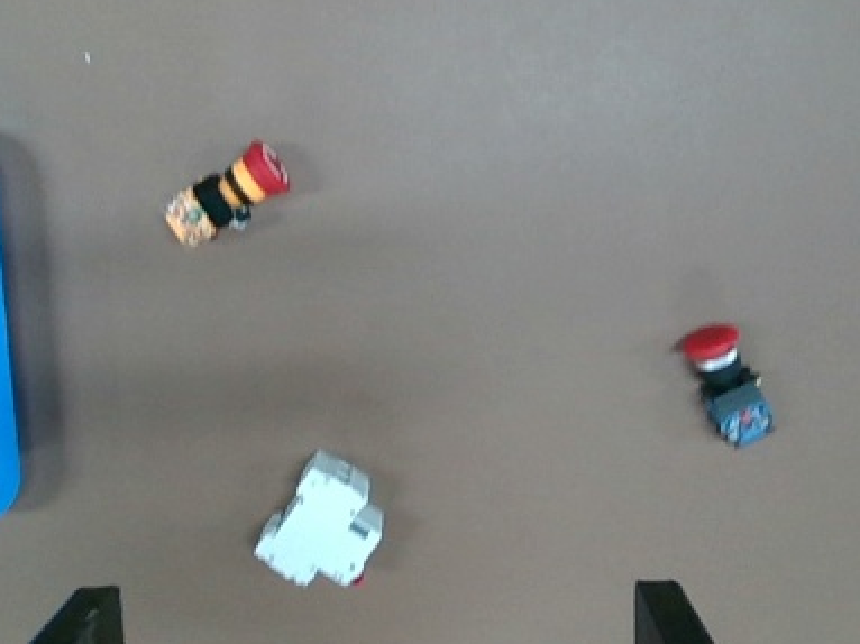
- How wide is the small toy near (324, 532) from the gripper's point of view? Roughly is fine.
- ~6 cm.
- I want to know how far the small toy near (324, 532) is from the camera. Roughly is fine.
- ~58 cm.
